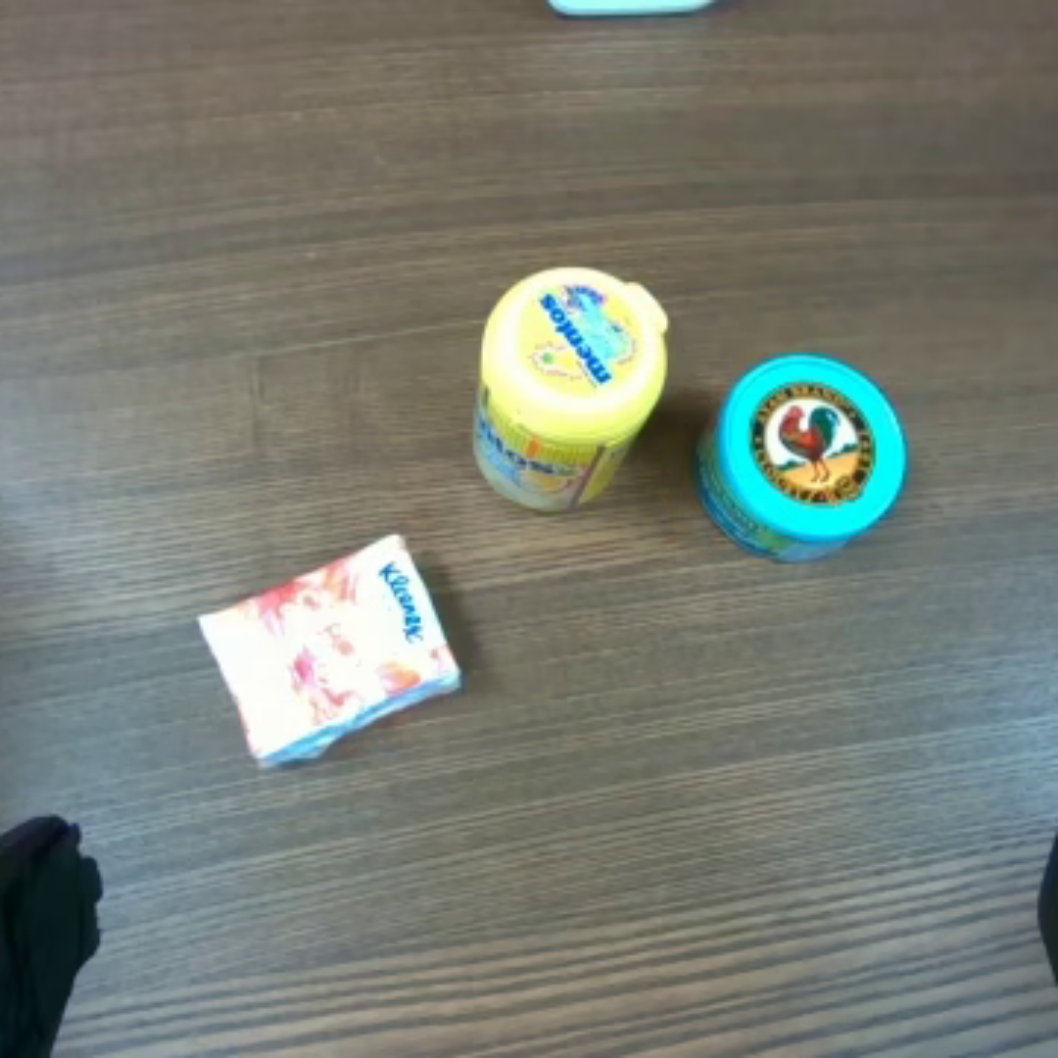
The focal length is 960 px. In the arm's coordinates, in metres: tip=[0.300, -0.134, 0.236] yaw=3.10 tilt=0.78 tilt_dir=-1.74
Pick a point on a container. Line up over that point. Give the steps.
Container: at (571, 392)
Going straight down, the gripper lands at: (469, 846)
Error right in the picture: about 0.021 m
Error up in the picture: about 0.128 m
Picture right, in the arm's axes = (cos(yaw), sin(yaw)) = (cos(3.10), sin(3.10)) = (-0.999, 0.042)
Picture up, in the arm's axes = (-sin(yaw), cos(yaw)) = (-0.042, -0.999)
Move = error right * picture right + error up * picture up = 0.021 * (-0.999, 0.042) + 0.128 * (-0.042, -0.999) = (-0.026, -0.127) m
Goal = tip + move = (0.300, -0.134) + (-0.026, -0.127) = (0.274, -0.261) m
Distance to move = sqrt((-0.026)^2 + (-0.127)^2) = 0.130 m
Lined up before moving (within 0.02 m)? 0.130 >= 0.02, so no
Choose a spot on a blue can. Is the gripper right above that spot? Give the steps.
Blue can: at (806, 439)
Going straight down, the gripper lands at: (469, 846)
Error right in the picture: about 0.117 m
Error up in the picture: about 0.145 m
Picture right, in the arm's axes = (cos(yaw), sin(yaw)) = (cos(3.10), sin(3.10)) = (-0.999, 0.042)
Picture up, in the arm's axes = (-sin(yaw), cos(yaw)) = (-0.042, -0.999)
Move = error right * picture right + error up * picture up = 0.117 * (-0.999, 0.042) + 0.145 * (-0.042, -0.999) = (-0.123, -0.140) m
Goal = tip + move = (0.300, -0.134) + (-0.123, -0.140) = (0.177, -0.274) m
Distance to move = sqrt((-0.123)^2 + (-0.140)^2) = 0.186 m
Lined up (within 0.02 m)? 0.186 >= 0.02, so no
